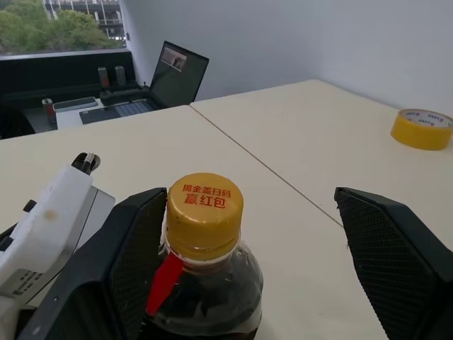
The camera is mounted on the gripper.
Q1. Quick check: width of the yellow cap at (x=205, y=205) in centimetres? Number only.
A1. 2.4

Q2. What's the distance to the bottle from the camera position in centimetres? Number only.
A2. 10.6

